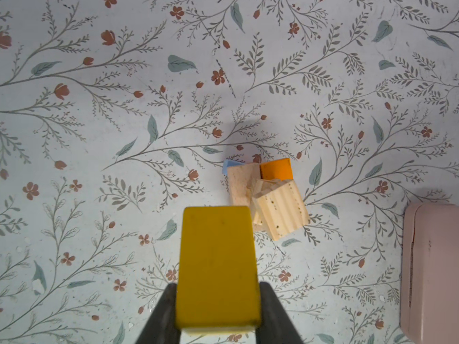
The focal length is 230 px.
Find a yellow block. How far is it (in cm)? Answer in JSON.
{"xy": [218, 304], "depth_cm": 7.9}
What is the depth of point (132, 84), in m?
0.256
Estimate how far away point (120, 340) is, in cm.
26.0
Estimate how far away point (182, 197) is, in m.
0.265
